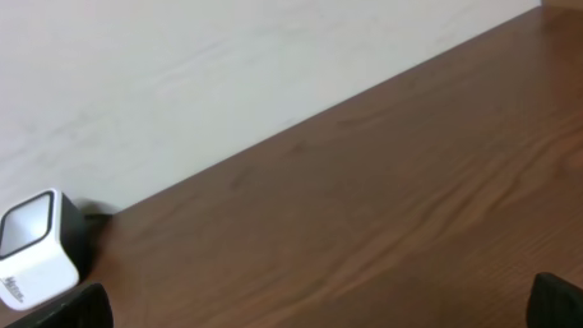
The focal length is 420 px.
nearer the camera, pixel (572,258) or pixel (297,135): pixel (572,258)
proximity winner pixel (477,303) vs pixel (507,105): pixel (477,303)
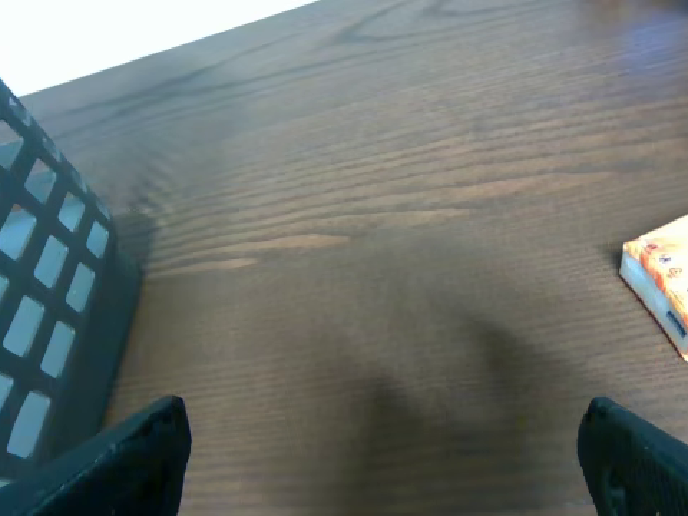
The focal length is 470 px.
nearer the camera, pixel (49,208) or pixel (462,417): pixel (462,417)
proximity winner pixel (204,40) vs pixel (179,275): pixel (179,275)
